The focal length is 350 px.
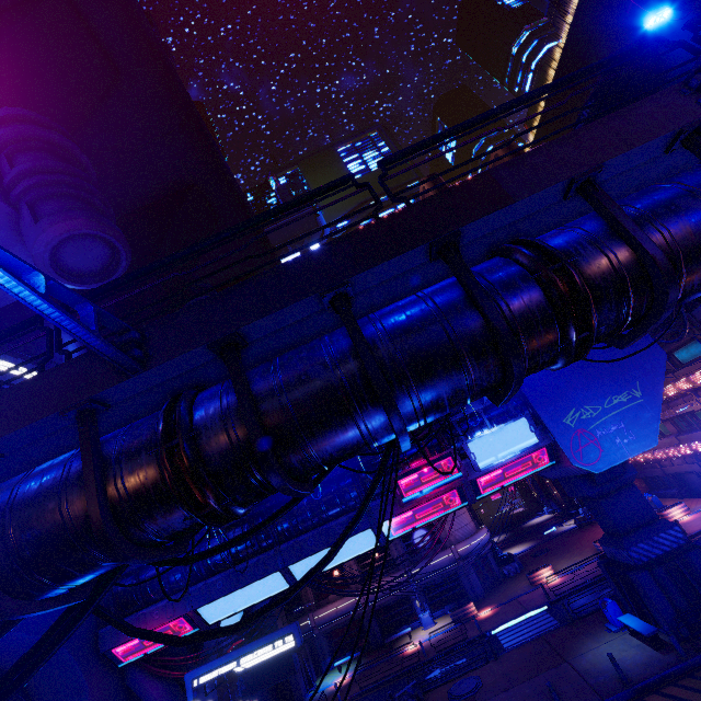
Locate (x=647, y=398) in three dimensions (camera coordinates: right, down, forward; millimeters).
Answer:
(14715, 2358, 17344)

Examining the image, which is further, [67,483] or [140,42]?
[140,42]

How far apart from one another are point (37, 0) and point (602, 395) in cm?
6139

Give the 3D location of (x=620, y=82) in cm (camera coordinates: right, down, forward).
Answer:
(970, -962, 1259)

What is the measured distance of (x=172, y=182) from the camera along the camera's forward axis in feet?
189

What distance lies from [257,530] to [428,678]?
26403 mm

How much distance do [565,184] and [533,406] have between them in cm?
1598

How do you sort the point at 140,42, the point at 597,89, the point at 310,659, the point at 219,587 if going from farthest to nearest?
the point at 140,42 → the point at 310,659 → the point at 219,587 → the point at 597,89

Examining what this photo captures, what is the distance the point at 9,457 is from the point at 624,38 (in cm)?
11232

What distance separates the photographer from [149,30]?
46.3m

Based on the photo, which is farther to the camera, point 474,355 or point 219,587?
point 219,587

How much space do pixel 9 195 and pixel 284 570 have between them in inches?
1250

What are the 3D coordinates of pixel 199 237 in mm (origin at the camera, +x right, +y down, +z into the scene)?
(-26775, -20154, 62312)

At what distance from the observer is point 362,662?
99.1 feet

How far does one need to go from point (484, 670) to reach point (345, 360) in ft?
84.1

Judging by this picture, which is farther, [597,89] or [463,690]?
[463,690]

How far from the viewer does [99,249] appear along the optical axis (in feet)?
84.9

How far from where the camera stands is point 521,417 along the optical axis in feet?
58.1

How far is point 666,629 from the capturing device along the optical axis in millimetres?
14867

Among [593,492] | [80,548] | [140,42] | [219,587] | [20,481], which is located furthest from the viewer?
[140,42]

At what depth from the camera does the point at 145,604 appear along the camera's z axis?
1797cm

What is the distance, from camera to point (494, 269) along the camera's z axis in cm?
449

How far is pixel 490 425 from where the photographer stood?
18312 millimetres
